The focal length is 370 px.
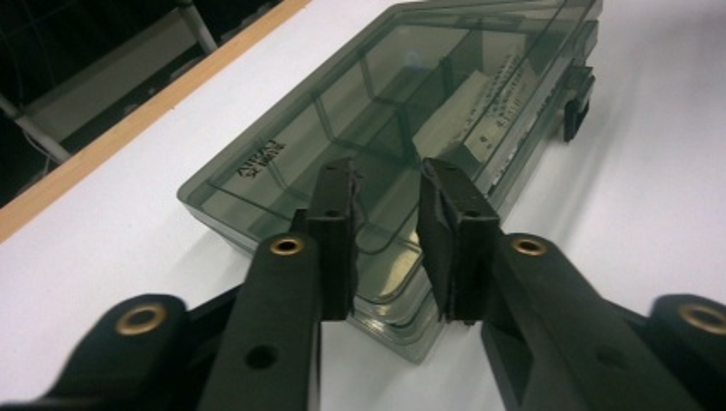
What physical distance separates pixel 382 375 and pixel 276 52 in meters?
0.329

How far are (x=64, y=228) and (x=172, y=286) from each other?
12.7cm

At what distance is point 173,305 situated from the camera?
0.064 metres

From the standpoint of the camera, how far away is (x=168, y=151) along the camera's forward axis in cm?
29.6

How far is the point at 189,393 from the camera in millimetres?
63

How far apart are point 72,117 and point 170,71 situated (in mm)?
451

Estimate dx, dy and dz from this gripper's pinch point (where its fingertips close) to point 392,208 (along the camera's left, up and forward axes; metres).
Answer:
(-0.011, -0.006, 0.093)

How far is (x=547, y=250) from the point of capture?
7.5 centimetres

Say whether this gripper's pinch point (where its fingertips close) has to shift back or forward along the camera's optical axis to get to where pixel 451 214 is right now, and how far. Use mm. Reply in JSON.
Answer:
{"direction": "back", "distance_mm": 22}

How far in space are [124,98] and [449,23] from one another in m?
1.646

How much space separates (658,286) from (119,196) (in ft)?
1.067

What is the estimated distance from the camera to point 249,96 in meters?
0.323

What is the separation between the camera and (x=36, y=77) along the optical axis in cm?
136.9

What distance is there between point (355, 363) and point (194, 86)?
37.7 centimetres

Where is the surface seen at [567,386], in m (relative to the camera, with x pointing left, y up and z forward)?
(-0.027, -0.024, 0.049)

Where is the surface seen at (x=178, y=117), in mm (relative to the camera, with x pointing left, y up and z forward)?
(164, 79, 330)

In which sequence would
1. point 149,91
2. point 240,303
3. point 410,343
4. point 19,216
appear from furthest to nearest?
point 149,91 → point 19,216 → point 410,343 → point 240,303

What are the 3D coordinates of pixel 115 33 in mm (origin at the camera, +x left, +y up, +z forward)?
(997, 694, 1483)

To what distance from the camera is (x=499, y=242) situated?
7.9cm

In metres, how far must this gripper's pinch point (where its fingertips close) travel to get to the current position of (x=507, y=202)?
0.088

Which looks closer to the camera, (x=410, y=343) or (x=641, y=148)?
(x=410, y=343)

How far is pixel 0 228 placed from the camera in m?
0.318

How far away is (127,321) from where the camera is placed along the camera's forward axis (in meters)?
0.060

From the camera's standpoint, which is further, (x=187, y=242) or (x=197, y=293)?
(x=187, y=242)

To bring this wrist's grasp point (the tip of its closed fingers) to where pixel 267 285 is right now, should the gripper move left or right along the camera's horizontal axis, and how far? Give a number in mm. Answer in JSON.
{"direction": "left", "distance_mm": 22}

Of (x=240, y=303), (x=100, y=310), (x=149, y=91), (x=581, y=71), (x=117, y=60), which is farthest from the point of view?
(x=149, y=91)
